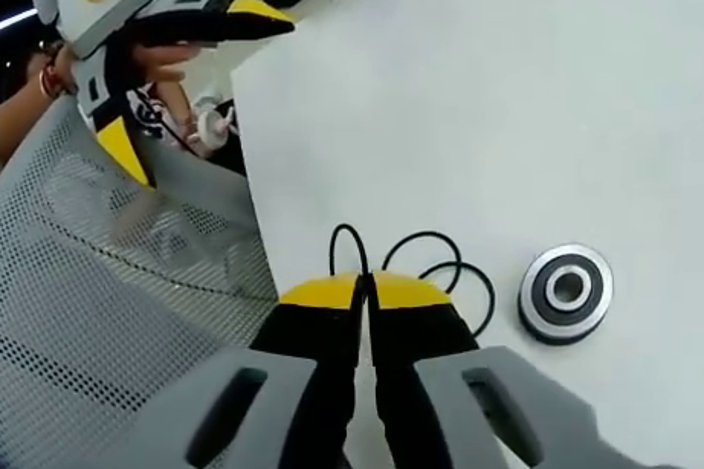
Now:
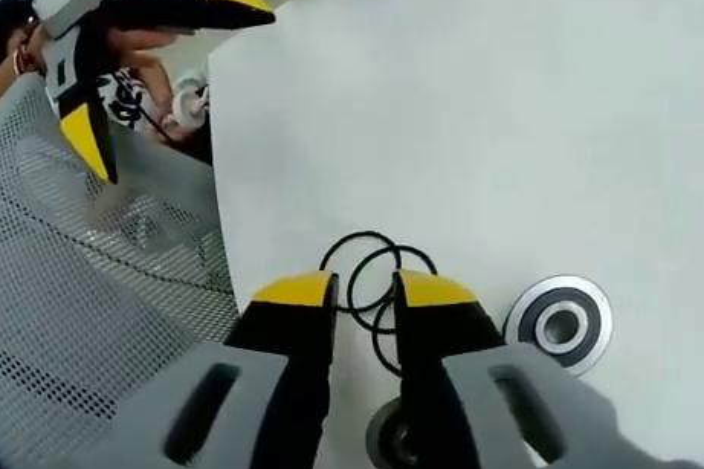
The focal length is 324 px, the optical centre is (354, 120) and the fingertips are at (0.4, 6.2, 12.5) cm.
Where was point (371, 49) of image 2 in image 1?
[389, 59]
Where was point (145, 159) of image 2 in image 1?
[179, 171]
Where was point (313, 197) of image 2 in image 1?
[343, 197]
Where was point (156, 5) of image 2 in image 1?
[179, 21]
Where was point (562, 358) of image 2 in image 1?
[570, 316]
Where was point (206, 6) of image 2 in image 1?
[228, 20]
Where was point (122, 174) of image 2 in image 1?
[161, 184]
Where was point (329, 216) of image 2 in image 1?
[358, 214]
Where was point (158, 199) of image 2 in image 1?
[185, 214]
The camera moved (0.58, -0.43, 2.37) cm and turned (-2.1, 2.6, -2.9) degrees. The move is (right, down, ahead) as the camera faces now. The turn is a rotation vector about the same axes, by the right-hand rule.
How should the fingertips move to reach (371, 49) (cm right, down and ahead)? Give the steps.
Same point in image 1: (389, 59)
Lens distortion: small
With the camera's turn undone = (389, 59) rotated by (2.1, -2.6, 2.9) degrees = (378, 48)
Shift in x = 378 - 371 = 7 px, too small to triangulate
Depth ~ 28.6 cm
Right of the camera ~ 1.6 cm
Down from the camera ~ -6.4 cm
From the fingertips = (right, down, depth) - fingertips = (1.6, -6.4, 28.6) - (0.4, 6.2, 12.5) = (1.2, -12.6, 16.1) cm
Would closing now pinch that exact spot? no
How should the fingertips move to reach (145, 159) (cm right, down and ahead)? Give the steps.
Same point in image 1: (179, 171)
Lens distortion: too large to triangulate
Depth ~ 21.3 cm
Right of the camera ~ -16.2 cm
Down from the camera ~ 3.0 cm
From the fingertips = (right, down, depth) - fingertips = (-16.2, 3.0, 21.3) - (0.4, 6.2, 12.5) = (-16.6, -3.2, 8.8) cm
Would closing now pinch that exact spot? no
